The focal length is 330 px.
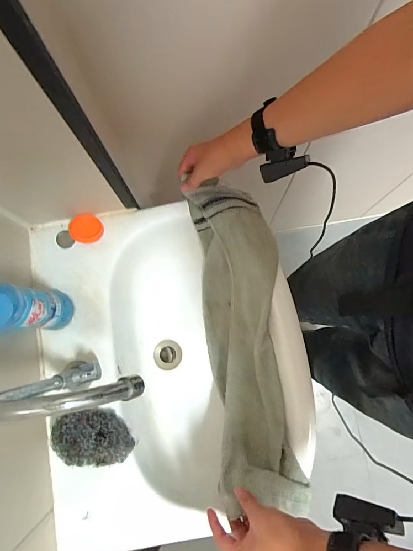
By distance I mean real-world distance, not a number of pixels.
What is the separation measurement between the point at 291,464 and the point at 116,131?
0.66 metres

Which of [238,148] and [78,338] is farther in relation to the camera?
[78,338]

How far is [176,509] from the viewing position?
540 millimetres

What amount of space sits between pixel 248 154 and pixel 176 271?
28.0 centimetres

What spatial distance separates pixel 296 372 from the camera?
1.918ft

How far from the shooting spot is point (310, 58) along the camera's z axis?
0.52m

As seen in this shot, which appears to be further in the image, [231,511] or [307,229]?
[307,229]

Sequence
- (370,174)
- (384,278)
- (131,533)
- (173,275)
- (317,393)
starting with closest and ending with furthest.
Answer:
(384,278) → (131,533) → (173,275) → (370,174) → (317,393)

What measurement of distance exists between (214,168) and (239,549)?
0.55 metres

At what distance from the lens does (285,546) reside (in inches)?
15.34

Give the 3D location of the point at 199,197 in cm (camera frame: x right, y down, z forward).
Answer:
(-1.4, -14.4, 60.9)

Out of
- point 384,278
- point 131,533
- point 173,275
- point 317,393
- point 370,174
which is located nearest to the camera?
point 384,278

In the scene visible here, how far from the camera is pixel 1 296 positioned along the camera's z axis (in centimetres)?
54.8

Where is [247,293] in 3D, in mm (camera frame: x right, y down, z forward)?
(76, 33, 613)

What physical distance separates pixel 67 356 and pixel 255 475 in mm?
370

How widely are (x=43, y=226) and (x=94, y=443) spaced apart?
39.0 centimetres

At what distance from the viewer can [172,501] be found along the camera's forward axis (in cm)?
53.9

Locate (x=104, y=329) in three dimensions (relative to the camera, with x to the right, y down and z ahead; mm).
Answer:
(-182, 97, 592)

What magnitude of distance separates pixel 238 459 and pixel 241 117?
61.6 centimetres

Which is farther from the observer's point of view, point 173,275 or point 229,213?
point 173,275

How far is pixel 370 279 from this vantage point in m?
0.49

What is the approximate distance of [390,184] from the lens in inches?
43.23

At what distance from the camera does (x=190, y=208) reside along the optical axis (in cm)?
61.9
